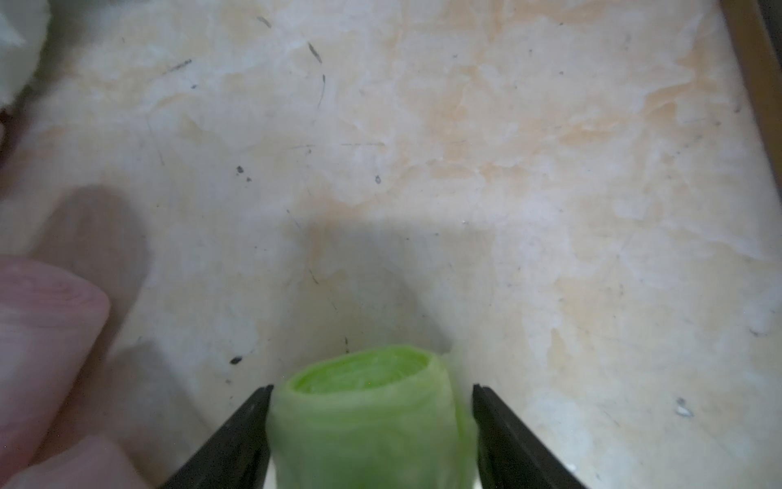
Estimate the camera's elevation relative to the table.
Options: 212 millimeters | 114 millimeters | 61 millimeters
114 millimeters
